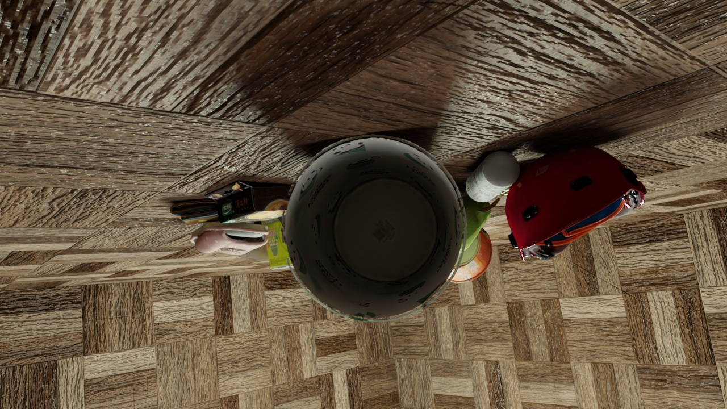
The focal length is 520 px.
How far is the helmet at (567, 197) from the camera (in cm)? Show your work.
Edge pixels: (509, 240), (631, 170)
Real size across the line of sight ≈ 22.1 cm
Size in the image = √((631 - 509)² + (240 - 170)²) = 141 px
Distance from the camera = focal length × real size / size in the image = 520 × 22.1 / 141 = 81.5 cm
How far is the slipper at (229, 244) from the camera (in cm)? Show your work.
Edge pixels: (191, 236), (267, 241)
Real size across the line of sight ≈ 15.2 cm
Size in the image = √((267 - 191)² + (241 - 236)²) = 76 px
Distance from the camera = focal length × real size / size in the image = 520 × 15.2 / 76 = 104.0 cm
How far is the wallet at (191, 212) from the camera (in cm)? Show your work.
Edge pixels: (170, 212), (217, 208)
Real size across the line of sight ≈ 8.7 cm
Size in the image = √((217 - 170)² + (212 - 208)²) = 47 px
Distance from the camera = focal length × real size / size in the image = 520 × 8.7 / 47 = 96.3 cm
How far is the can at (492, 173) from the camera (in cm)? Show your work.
Edge pixels: (513, 155), (473, 200)
Real size across the line of sight ≈ 10.0 cm
Size in the image = √((513 - 473)² + (200 - 155)²) = 60 px
Distance from the camera = focal length × real size / size in the image = 520 × 10.0 / 60 = 86.7 cm
